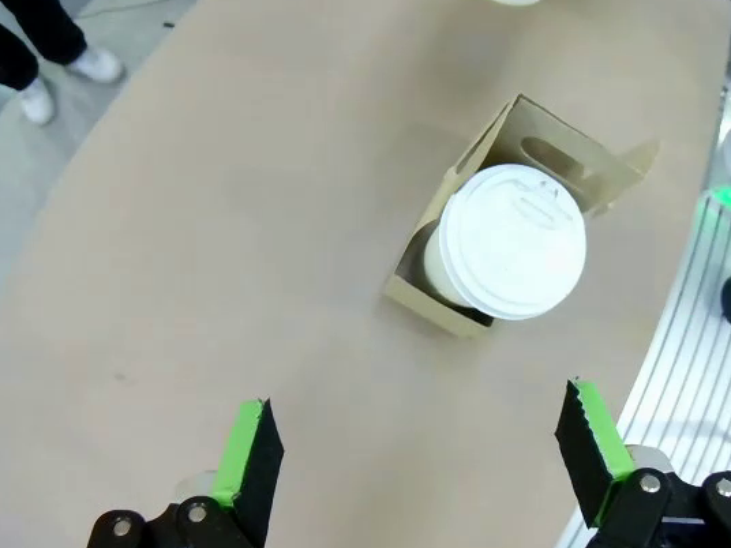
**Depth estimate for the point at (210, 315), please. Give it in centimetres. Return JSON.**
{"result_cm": 42.9}

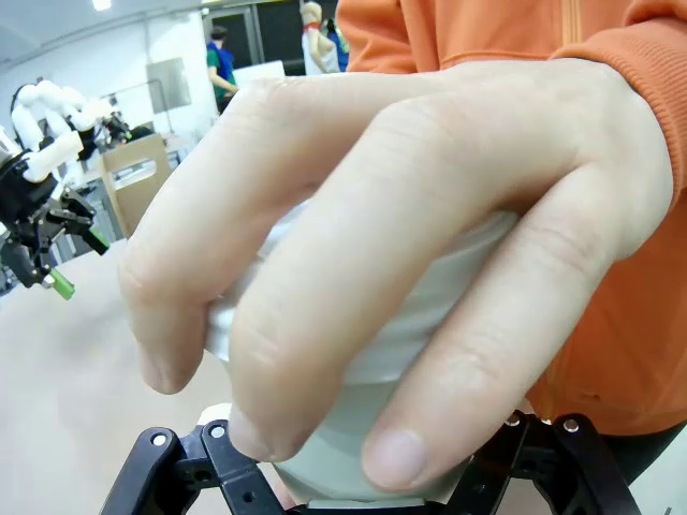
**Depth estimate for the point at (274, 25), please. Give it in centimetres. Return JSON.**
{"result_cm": 536.1}

